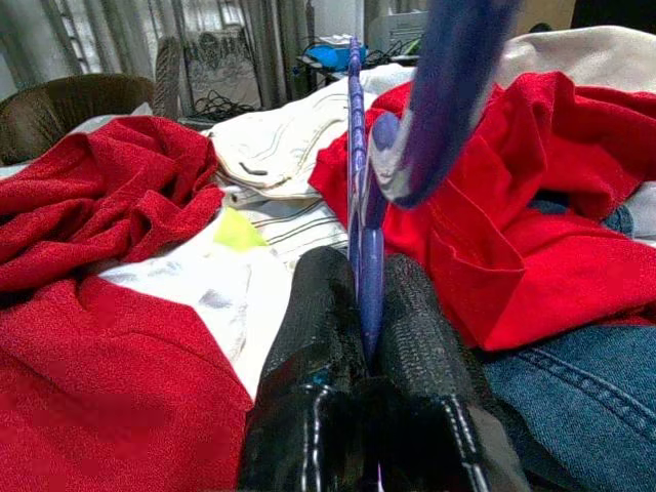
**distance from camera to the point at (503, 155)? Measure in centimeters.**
21.4

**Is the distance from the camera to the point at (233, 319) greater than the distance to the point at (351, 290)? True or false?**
True.

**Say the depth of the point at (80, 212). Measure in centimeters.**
24.9

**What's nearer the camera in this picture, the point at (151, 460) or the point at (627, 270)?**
point at (151, 460)

